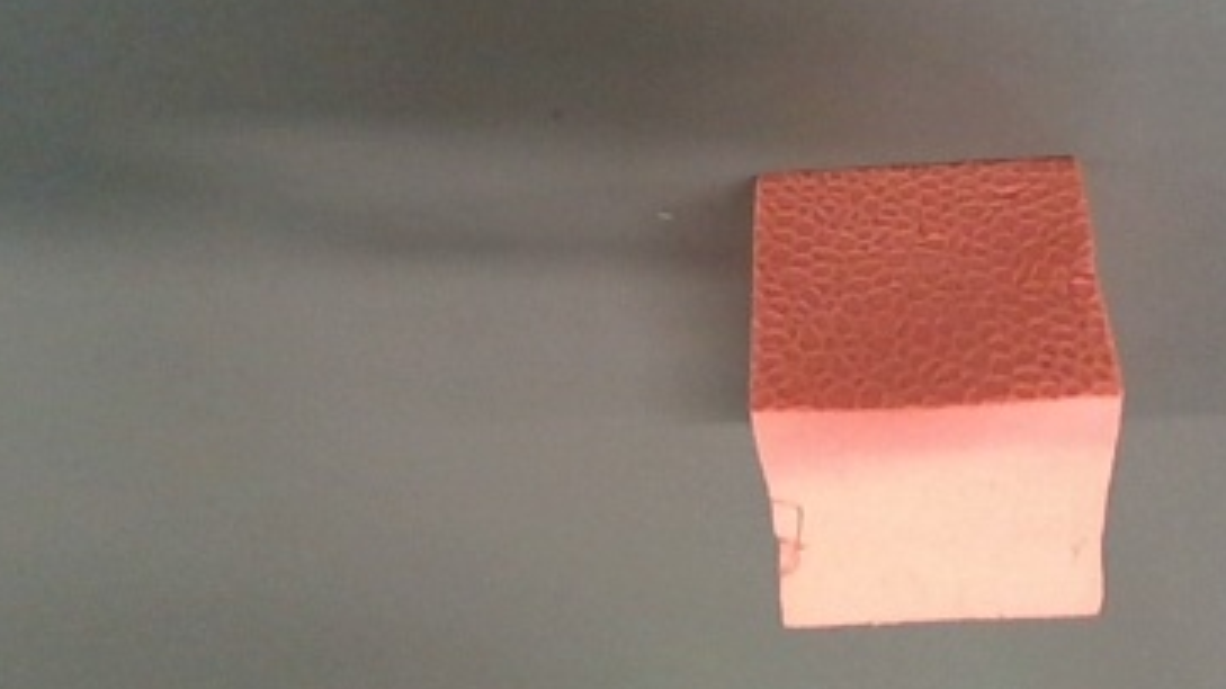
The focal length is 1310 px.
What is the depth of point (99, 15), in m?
0.219
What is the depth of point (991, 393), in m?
0.203
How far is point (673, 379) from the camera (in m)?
0.280
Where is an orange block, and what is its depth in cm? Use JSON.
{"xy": [930, 349], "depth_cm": 21.0}
